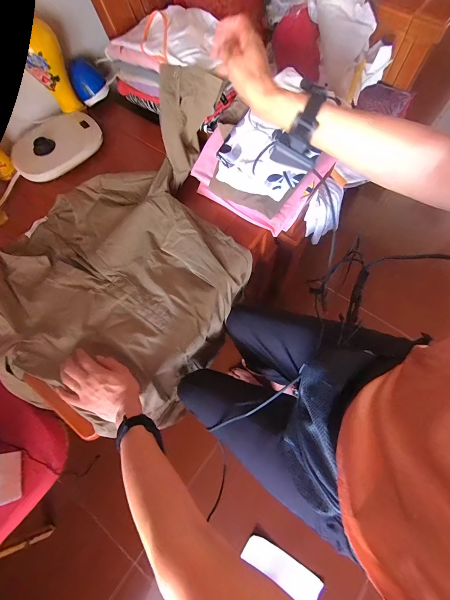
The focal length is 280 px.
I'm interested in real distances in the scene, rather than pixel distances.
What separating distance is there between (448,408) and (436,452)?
35 mm

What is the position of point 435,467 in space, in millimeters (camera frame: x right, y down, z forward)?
(155, 123, 203)

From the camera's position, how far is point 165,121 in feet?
1.829

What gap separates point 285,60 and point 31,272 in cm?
89.4

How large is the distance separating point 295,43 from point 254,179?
1.779 feet

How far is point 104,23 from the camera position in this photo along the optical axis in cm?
65.2

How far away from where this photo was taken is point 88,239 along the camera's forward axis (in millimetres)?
609

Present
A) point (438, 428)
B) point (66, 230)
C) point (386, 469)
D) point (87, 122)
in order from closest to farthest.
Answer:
point (438, 428)
point (386, 469)
point (66, 230)
point (87, 122)

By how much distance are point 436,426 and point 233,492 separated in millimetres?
880

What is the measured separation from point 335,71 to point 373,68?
142mm

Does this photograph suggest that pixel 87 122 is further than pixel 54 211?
Yes

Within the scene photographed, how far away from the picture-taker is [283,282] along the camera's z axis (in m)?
1.082

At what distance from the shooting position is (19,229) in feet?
2.152

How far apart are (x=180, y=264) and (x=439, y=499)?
20.00 inches

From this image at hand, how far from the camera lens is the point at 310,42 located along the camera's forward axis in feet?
2.460

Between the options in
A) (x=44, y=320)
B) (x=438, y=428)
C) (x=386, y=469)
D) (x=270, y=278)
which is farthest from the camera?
(x=270, y=278)

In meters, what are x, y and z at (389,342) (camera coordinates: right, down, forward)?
(0.327, 0.084, 0.548)

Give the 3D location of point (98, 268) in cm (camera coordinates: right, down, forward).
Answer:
(-26.3, -6.6, 57.1)

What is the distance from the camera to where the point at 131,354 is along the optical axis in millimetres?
514

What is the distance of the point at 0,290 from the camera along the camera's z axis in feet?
1.843

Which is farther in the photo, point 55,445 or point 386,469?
point 55,445

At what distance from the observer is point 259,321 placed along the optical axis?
0.624 m

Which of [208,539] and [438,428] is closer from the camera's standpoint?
[438,428]
